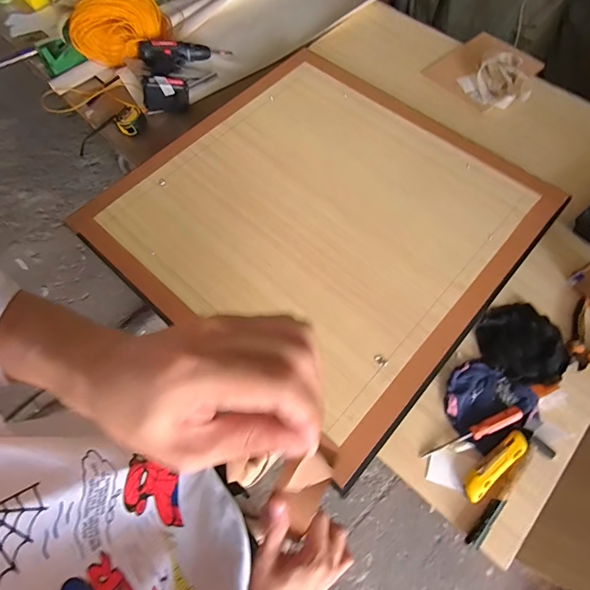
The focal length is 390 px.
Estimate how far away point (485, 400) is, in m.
0.64
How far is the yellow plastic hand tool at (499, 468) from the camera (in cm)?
61.1
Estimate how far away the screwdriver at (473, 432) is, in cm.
62.7
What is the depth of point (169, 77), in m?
0.96
